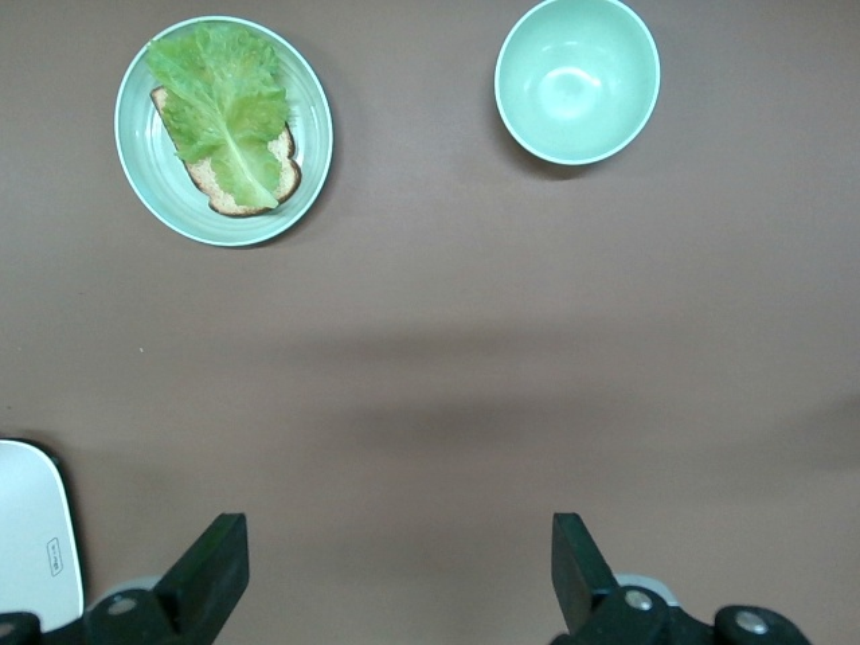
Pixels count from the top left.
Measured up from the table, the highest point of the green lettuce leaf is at 56 millimetres.
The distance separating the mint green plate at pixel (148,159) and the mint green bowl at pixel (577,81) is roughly 404 millimetres.
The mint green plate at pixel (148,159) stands 22 millimetres high.
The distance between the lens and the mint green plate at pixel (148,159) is 487 millimetres.
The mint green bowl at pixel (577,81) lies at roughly 467 millimetres from the camera.
